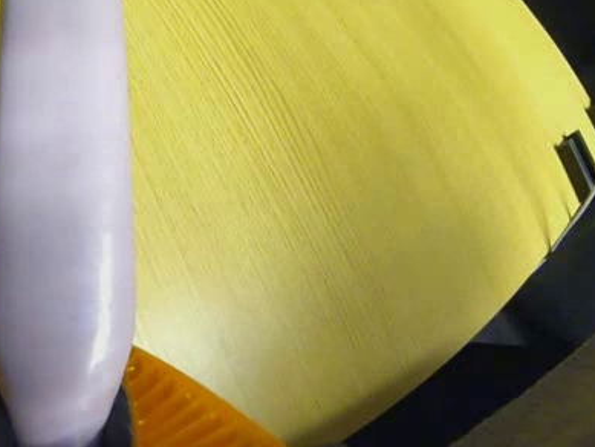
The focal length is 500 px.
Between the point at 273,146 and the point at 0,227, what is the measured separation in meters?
0.189

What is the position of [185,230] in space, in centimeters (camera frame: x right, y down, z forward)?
(-5.2, 0.4, 22.6)

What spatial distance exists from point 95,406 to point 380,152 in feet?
0.834

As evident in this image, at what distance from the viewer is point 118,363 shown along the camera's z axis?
10.8 cm

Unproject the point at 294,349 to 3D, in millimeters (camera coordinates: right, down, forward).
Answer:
(4, 71, 246)

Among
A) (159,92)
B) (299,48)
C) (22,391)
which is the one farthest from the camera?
(299,48)

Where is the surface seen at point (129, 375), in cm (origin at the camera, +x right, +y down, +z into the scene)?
(-4.1, 4.9, 12.5)

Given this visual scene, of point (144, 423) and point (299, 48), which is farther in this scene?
point (299, 48)

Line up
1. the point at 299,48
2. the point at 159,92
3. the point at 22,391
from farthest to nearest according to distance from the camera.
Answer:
1. the point at 299,48
2. the point at 159,92
3. the point at 22,391

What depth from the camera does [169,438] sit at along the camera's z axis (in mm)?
105

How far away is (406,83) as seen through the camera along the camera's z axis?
1.180ft

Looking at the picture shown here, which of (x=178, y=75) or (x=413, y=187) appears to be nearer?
(x=178, y=75)

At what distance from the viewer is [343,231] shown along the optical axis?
0.281 metres

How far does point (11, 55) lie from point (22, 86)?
1.1cm

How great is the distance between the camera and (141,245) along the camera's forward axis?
0.212 meters

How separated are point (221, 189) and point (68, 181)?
0.144 meters

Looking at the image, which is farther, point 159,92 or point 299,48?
point 299,48

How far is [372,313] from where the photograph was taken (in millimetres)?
280

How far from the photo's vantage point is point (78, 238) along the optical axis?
3.96 inches

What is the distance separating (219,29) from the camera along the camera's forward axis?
27.7 centimetres

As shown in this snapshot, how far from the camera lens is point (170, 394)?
0.399 feet

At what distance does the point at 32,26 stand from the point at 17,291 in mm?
77

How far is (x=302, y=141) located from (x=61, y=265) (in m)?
0.202
